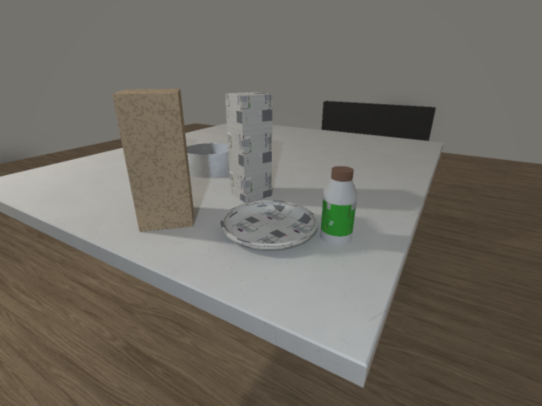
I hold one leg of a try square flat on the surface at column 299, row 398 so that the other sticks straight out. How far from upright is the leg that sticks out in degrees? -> 0
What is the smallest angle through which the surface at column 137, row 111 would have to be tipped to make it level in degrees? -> 90
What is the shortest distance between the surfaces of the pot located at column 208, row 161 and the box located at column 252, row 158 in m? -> 0.107
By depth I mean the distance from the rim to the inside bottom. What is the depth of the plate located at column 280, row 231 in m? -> 0.015
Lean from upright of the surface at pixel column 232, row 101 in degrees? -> 0
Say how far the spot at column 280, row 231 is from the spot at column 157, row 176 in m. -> 0.203
